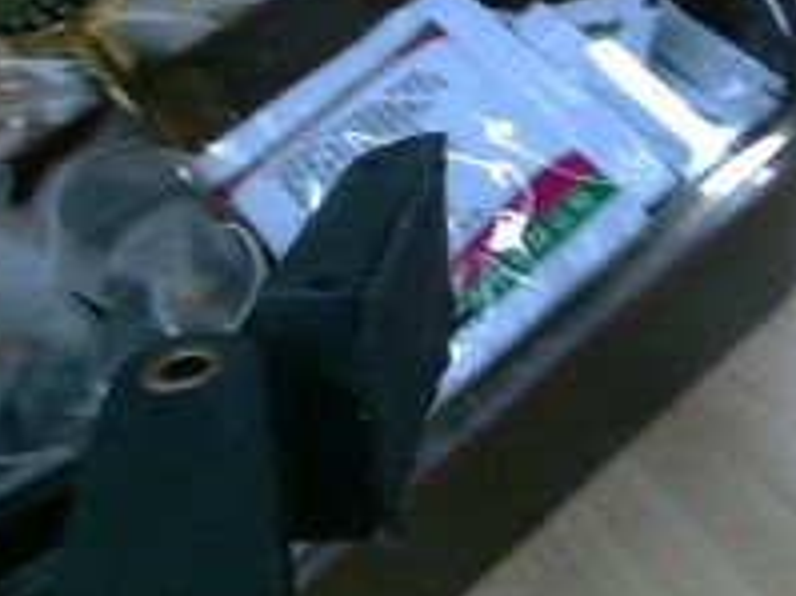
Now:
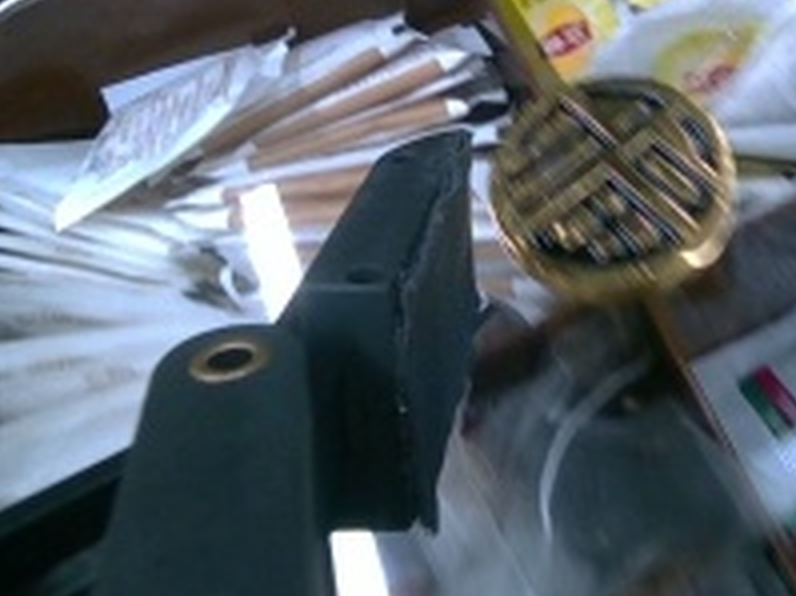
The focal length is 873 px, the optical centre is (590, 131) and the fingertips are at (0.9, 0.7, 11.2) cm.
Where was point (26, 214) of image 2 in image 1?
out of view
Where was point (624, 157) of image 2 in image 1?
out of view
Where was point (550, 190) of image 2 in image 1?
[8, 0]
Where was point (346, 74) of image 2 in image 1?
out of view
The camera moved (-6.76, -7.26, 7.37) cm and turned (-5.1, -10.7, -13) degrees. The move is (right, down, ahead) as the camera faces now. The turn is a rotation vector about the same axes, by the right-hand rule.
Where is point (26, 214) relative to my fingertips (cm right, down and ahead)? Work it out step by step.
In image 1: out of view, so can't triangulate
Depth by eye ≈ 17.3 cm
Right of the camera = (x - centre x) · depth / focal length = (26 - 590) · 17.3 / 873 = -11.2 cm
Down from the camera = (y - centre y) · depth / focal length = (214 - 131) · 17.3 / 873 = 1.6 cm
From the fingertips = (right, down, depth) - fingertips = (-11.2, 1.6, 17.3) - (0.9, 0.7, 11.2) = (-12.1, 0.9, 6.1) cm
Would the fingertips close on that exact spot? no
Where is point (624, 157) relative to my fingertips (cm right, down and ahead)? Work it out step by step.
In image 1: out of view, so can't triangulate
Depth by eye ≈ 11.7 cm
Right of the camera = (x - centre x) · depth / focal length = (624 - 590) · 11.7 / 873 = 0.5 cm
Down from the camera = (y - centre y) · depth / focal length = (157 - 131) · 11.7 / 873 = 0.3 cm
From the fingertips = (right, down, depth) - fingertips = (0.5, 0.3, 11.7) - (0.9, 0.7, 11.2) = (-0.4, -0.4, 0.5) cm
Would the fingertips close on that exact spot? maybe
